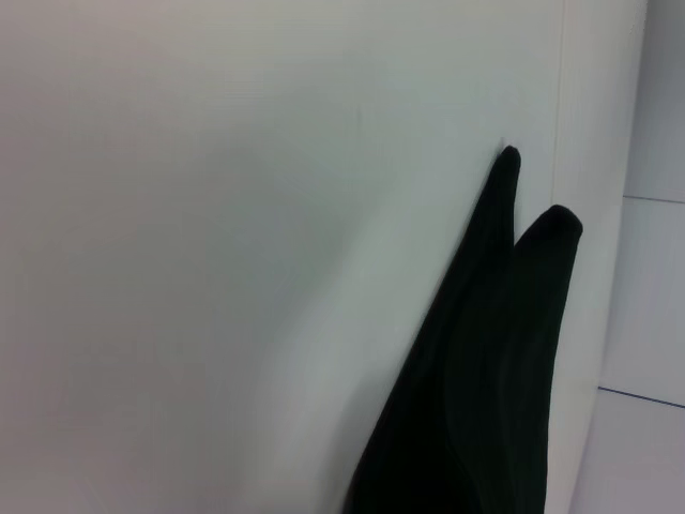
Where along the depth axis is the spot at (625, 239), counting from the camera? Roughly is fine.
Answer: 112 centimeters
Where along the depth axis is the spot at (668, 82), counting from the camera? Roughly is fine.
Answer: 98 centimeters
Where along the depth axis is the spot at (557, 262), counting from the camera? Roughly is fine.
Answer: 31 centimeters
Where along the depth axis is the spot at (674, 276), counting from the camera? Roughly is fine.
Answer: 110 centimeters
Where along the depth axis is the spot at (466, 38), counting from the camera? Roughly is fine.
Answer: 22 centimeters
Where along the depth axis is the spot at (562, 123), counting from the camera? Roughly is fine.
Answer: 42 centimeters
